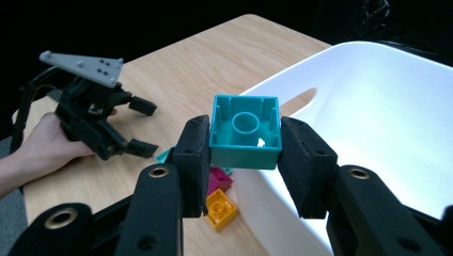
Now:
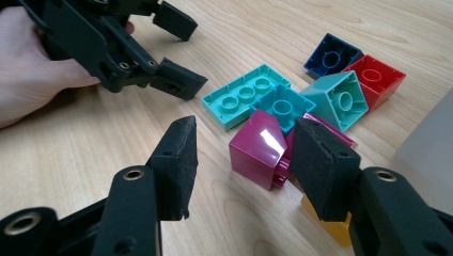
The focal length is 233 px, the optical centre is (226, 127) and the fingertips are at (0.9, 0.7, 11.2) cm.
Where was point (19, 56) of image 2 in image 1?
[53, 140]
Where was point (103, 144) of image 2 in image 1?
[98, 186]
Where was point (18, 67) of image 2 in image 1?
[52, 147]
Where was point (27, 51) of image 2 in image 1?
[57, 137]
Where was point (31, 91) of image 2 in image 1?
[58, 159]
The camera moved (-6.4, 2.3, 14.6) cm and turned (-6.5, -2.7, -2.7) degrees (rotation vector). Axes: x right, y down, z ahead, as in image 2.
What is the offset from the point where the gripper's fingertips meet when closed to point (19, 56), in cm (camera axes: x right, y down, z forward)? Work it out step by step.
Same point in image 1: (53, 140)
Lens distortion: small
Without the rotation = (53, 140) rotated by (6.5, 2.7, 2.7) degrees = (69, 106)
Disparity in x = 69 - 19 = 50 px
Pixels from centre = 69 - 226 = -157 px
Depth = (focal length · move right - pixels from centre · move ahead) / disparity = (233 · (-6.4) - (-157) · 14.6) / 50 = (-1491.2 - (-2292.2)) / 50 = 801 / 50 = 16.0 cm
Right of the camera ≈ -14.3 cm
Down from the camera ≈ -5.0 cm
Offset = (right, down, depth) - fingertips = (-14.3, -5.0, 16.0) - (0.9, 0.7, 11.2) = (-15.2, -5.7, 4.8) cm
If I closed now, would that point be between the fingertips? no
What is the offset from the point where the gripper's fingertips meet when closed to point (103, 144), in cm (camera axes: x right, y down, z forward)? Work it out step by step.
Same point in image 1: (98, 186)
Lens distortion: small
Without the rotation = (98, 186) rotated by (6.5, 2.7, 2.7) degrees = (112, 152)
Disparity in x = 112 - 103 = 9 px, too small to triangulate
Estimated depth ≈ 17.7 cm
Right of the camera = (x - centre x) · depth / focal length = (103 - 226) · 17.7 / 233 = -9.3 cm
Down from the camera = (y - centre y) · depth / focal length = (144 - 127) · 17.7 / 233 = 1.3 cm
Offset = (right, down, depth) - fingertips = (-9.3, 1.3, 17.7) - (0.9, 0.7, 11.2) = (-10.2, 0.6, 6.5) cm
If I closed now, would that point be between the fingertips? no
